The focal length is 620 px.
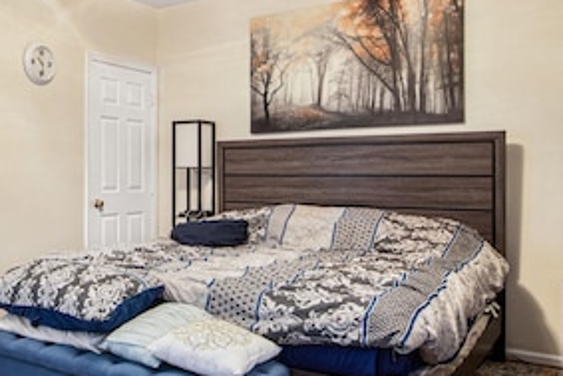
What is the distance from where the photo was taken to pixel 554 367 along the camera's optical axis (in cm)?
388

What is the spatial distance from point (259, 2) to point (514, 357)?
2.84m

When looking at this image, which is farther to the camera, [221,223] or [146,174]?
[146,174]

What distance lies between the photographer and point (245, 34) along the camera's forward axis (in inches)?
185

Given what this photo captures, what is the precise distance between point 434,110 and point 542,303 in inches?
49.7

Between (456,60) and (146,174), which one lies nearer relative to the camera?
(456,60)

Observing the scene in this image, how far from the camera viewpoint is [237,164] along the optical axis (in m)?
4.62

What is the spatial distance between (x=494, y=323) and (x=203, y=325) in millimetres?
1926

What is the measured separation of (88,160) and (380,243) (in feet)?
6.83

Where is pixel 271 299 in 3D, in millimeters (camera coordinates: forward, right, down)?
(2346, -50, 408)

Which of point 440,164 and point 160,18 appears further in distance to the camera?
point 160,18

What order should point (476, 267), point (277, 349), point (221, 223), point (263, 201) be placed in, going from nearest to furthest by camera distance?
1. point (277, 349)
2. point (476, 267)
3. point (221, 223)
4. point (263, 201)

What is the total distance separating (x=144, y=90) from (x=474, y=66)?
238 cm

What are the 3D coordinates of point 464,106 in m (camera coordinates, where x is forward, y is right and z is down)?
(4.09, 1.07, -0.50)

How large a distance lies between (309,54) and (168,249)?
183 cm

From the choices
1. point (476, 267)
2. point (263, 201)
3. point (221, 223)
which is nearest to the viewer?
point (476, 267)

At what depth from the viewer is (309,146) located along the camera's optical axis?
14.4ft

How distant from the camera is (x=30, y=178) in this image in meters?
3.82

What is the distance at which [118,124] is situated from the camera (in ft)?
15.1

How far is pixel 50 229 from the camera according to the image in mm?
3987

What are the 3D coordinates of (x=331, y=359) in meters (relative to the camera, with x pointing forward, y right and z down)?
(2.24, 0.15, 0.59)

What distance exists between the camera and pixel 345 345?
218 cm

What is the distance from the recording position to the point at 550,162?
3928mm
